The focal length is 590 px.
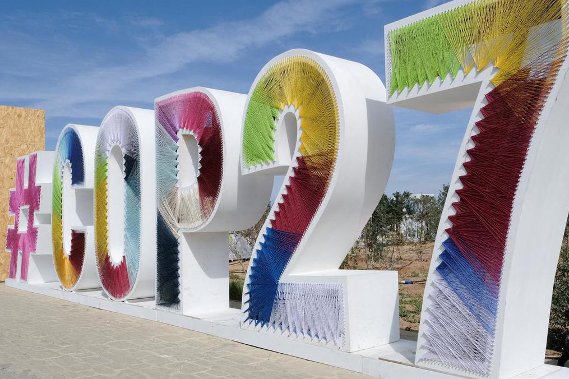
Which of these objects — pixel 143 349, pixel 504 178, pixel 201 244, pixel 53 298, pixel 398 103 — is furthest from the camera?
pixel 53 298

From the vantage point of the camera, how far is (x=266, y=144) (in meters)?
7.30

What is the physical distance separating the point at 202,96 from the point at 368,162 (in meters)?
3.10

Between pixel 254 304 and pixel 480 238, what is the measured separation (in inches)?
129

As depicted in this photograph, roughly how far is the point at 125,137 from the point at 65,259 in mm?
3586

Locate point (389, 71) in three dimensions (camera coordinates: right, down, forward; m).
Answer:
(1.07, -1.20, 5.96)

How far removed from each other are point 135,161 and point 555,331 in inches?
268

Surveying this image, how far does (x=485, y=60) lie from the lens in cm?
514

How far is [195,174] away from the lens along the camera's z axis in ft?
29.6

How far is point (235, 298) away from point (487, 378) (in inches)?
291

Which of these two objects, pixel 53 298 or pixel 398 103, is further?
pixel 53 298

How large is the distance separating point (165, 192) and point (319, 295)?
366 cm

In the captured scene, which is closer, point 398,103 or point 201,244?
point 398,103

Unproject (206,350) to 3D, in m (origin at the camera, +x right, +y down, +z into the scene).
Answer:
(-0.94, 1.93, 7.08)

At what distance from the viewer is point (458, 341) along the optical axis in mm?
5114

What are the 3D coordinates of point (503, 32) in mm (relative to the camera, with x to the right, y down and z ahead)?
(1891, -1355, 5033)

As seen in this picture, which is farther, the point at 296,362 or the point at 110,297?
the point at 110,297

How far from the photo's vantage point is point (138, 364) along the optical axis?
649 cm

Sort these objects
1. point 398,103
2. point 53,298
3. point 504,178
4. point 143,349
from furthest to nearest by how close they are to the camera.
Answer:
point 53,298 → point 143,349 → point 398,103 → point 504,178

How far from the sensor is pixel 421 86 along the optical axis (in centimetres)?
559

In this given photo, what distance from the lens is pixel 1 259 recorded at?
17170 millimetres

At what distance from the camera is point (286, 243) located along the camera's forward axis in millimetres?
6891

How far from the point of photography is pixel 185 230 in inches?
338
